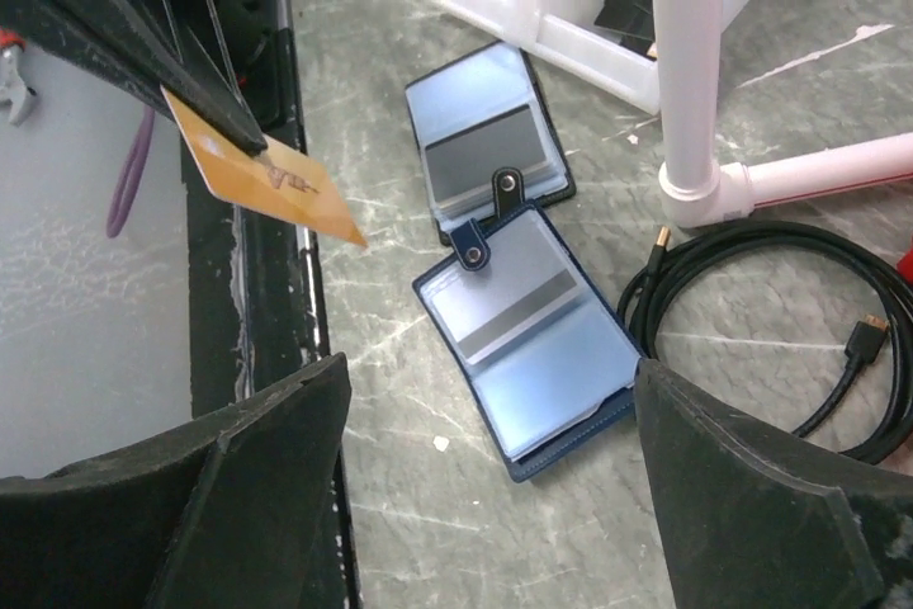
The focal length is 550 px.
**Sliding the gold-orange credit card @ 266,184 toward the black-edged folio @ 488,133? Push it left or right, as the camera sees it?
Options: right | left**
right

**Leave the leftmost of the two items and take the other. Which one gets taken, the black-edged folio @ 488,133 or the gold-orange credit card @ 266,184?
Options: the black-edged folio | the gold-orange credit card**
the black-edged folio

